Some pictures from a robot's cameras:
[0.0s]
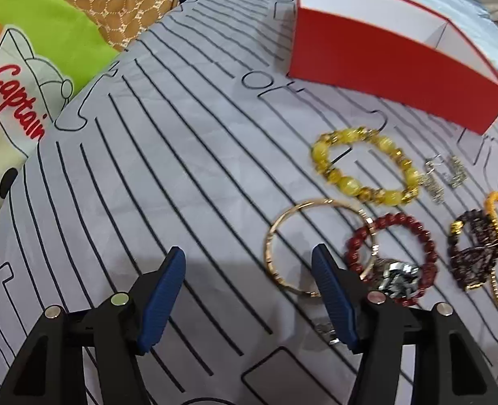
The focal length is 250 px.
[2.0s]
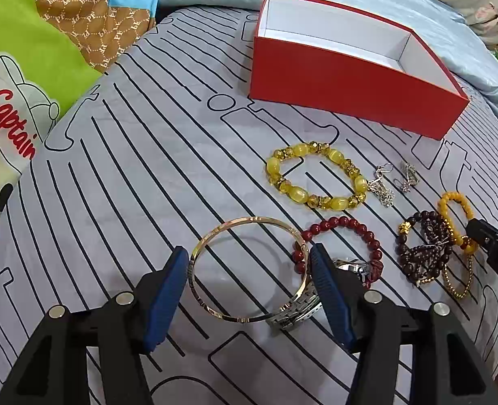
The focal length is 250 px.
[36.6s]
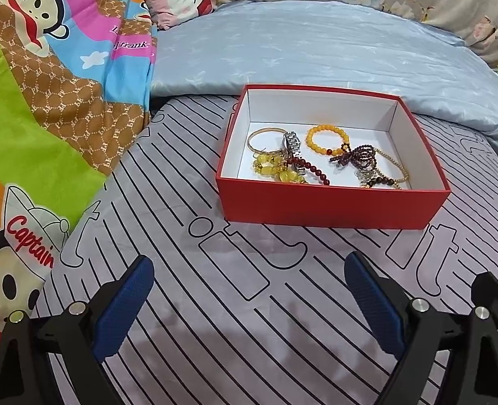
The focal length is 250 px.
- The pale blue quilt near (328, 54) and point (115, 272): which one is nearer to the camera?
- Point (115, 272).
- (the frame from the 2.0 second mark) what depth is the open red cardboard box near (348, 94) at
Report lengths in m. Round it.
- Roughly 0.20 m.
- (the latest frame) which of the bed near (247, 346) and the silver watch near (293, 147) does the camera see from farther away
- The silver watch.
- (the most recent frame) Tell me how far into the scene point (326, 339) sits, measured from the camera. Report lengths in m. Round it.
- Roughly 0.18 m.
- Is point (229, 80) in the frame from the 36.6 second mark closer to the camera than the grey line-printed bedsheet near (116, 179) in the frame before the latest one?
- Nope.
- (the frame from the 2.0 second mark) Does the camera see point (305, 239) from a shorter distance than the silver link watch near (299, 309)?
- Nope.
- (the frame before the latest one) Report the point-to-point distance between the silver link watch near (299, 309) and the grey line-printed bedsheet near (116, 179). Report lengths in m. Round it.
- Roughly 0.16 m.
